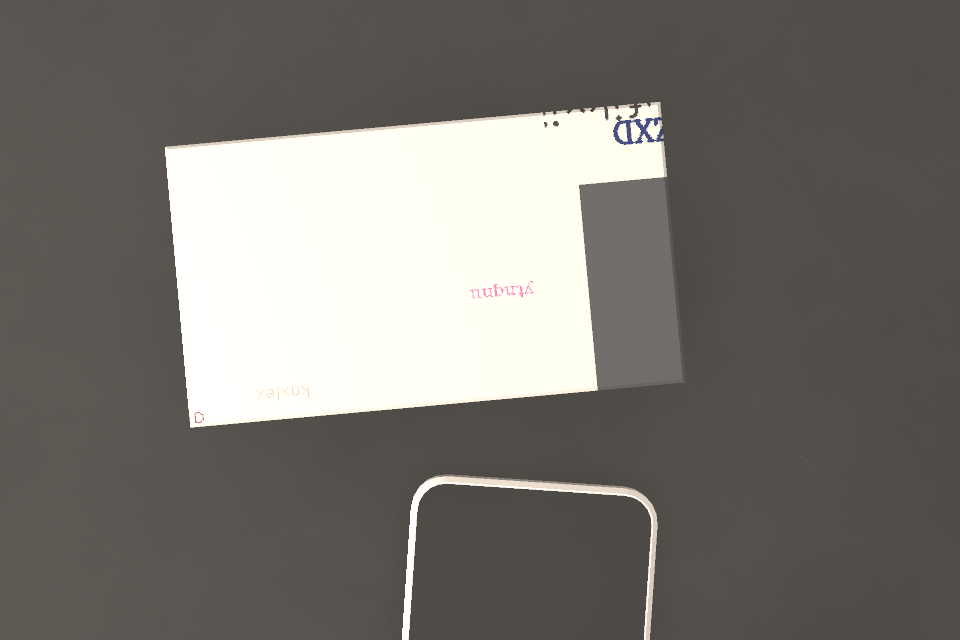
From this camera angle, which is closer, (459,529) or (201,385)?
(201,385)

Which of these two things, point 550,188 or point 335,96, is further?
point 335,96

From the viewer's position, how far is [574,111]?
323 mm

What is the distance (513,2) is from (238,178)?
12.1 centimetres

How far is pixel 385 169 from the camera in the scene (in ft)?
1.059

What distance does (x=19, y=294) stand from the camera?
40.2 cm

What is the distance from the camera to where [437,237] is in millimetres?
323

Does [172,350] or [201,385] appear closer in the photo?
[201,385]

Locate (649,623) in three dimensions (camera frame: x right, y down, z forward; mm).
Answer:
(50, 89, 395)

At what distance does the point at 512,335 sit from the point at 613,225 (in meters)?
0.036

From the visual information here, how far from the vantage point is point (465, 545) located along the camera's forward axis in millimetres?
393

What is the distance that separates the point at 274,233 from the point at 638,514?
0.466ft

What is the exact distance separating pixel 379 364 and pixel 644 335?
64mm

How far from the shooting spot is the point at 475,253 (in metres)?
0.323

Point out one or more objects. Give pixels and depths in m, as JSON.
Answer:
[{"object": "box", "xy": [425, 264], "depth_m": 0.323}]

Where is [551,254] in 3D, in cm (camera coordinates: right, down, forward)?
(1.7, -1.6, 32.3)

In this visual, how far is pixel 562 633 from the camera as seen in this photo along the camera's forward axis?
1.290 ft

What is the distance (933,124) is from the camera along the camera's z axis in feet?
1.319
